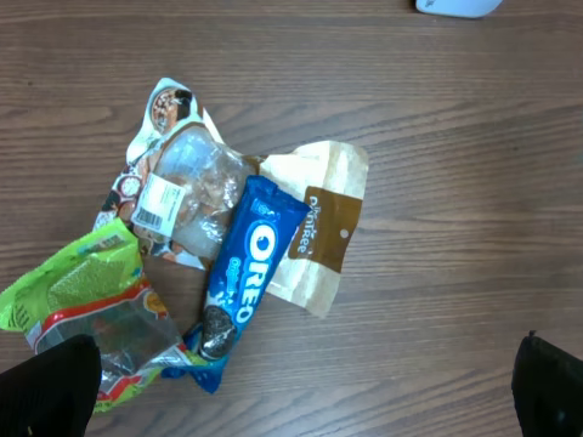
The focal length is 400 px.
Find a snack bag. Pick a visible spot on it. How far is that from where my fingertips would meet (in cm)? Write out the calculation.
Where the fingertips would meet: pixel (297, 359), depth ≈ 9.5 cm
Snack bag: pixel (85, 295), depth ≈ 30.9 cm
Ahead = object depth − fingertip depth = 30.9 − 9.5 = 21.4 cm
Right of the fingertips ≈ -17.0 cm
Down from the fingertips ≈ 2.6 cm
Straight-line distance = √(ahead² + right² + down²) = √(21.4² + (-17.0)² + 2.6²) = 27.5 cm
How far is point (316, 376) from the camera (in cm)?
38.6
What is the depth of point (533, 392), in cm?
7.9
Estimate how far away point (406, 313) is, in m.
0.403
